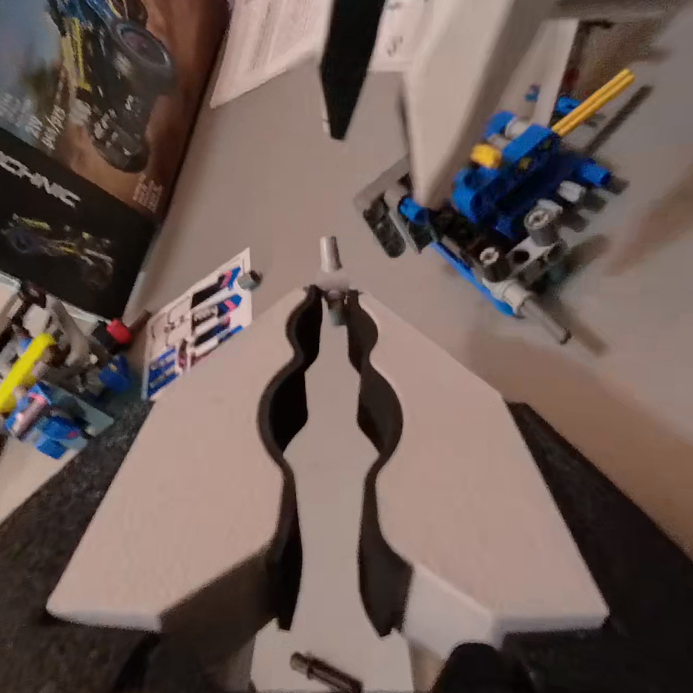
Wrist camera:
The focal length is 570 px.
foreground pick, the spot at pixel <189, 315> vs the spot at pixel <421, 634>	The spot at pixel <421, 634>
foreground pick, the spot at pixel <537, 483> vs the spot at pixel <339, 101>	The spot at pixel <537, 483>
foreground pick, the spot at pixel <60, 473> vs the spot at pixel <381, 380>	The spot at pixel <60, 473>
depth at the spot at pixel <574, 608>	6.5 cm
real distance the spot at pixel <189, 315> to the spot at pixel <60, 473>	22.3 cm
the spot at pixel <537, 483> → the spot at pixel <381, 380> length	3.2 cm
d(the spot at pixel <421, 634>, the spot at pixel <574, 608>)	1.9 cm
